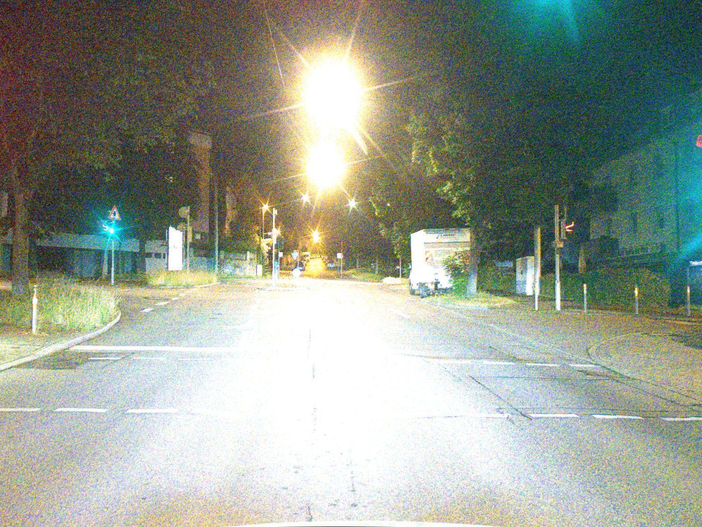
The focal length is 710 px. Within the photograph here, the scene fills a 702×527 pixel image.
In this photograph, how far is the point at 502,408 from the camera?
305 inches

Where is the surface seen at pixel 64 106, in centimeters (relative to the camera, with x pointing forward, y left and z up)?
(1773, 724, 377)

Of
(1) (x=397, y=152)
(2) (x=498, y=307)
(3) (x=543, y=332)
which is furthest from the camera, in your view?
(1) (x=397, y=152)

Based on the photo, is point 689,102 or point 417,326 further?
point 689,102

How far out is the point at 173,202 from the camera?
159 feet

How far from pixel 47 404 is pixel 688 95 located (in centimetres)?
3800

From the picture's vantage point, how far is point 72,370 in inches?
403

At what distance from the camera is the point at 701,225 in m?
35.0

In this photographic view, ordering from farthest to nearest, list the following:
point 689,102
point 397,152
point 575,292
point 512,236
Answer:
point 512,236 → point 397,152 → point 689,102 → point 575,292

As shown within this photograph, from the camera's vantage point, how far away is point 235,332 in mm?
15594

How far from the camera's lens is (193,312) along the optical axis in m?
21.3

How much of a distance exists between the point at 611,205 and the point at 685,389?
37491 millimetres

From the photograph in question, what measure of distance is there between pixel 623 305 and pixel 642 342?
1309 centimetres

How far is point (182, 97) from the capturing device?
19.8 meters

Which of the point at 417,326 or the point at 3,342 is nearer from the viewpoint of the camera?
the point at 3,342

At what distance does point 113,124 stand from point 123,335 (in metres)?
8.35

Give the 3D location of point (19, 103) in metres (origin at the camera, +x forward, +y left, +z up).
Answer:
(18.07, 8.57, 3.94)

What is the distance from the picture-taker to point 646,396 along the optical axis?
872 cm

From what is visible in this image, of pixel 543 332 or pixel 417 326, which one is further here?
pixel 417 326

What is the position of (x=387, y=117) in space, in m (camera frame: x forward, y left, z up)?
(42.94, -2.22, 8.44)

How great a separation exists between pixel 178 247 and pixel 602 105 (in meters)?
38.1

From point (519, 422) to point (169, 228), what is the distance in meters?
49.4

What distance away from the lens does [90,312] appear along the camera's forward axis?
1488 cm
